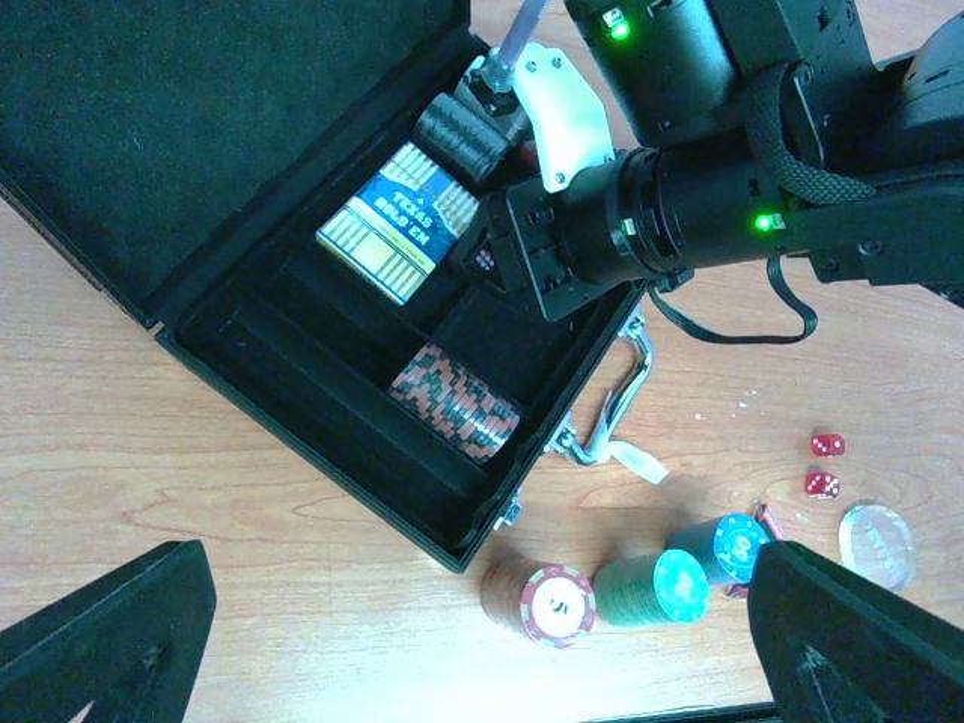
which closer to fingertip, the black case at [183, 139] or the red dice at [821, 485] -> Looks like the black case.
